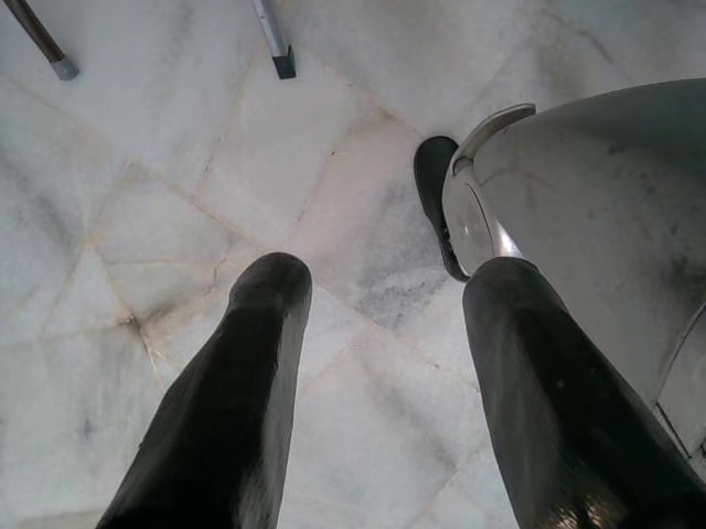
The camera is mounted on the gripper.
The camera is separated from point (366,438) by 66.1 cm.
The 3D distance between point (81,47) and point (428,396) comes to 66.0 cm.
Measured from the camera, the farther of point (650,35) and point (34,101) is point (34,101).
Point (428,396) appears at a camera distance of 63.7 cm.
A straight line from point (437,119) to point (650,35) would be 25.4 cm long.
